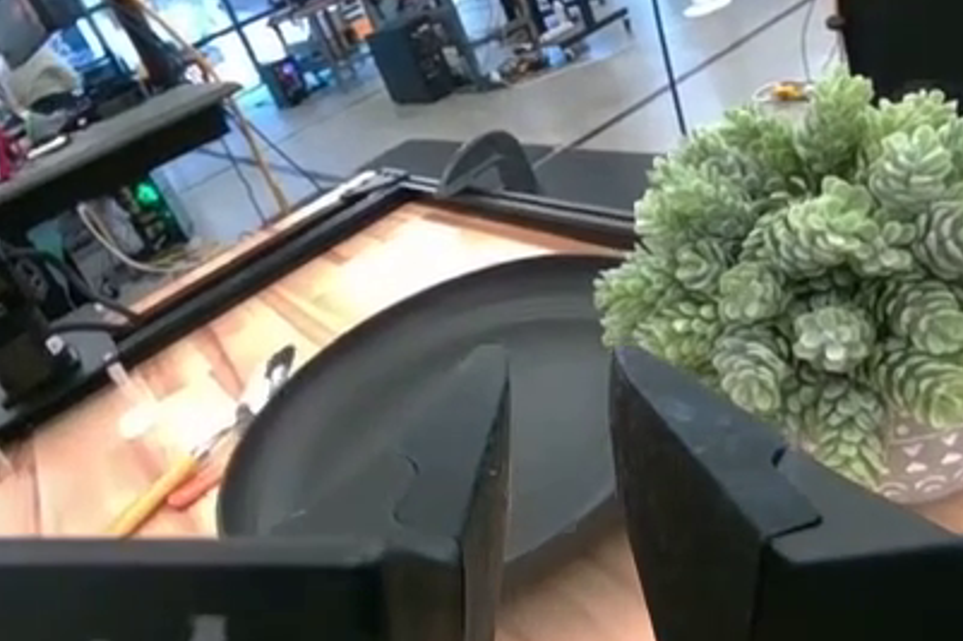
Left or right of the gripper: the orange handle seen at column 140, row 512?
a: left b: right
a
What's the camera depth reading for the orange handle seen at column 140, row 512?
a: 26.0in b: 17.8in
b
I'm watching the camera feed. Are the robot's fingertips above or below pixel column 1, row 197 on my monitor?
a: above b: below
b
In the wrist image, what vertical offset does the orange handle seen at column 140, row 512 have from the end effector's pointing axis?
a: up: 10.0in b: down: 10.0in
b
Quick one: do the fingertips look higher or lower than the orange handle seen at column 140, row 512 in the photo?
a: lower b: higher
b
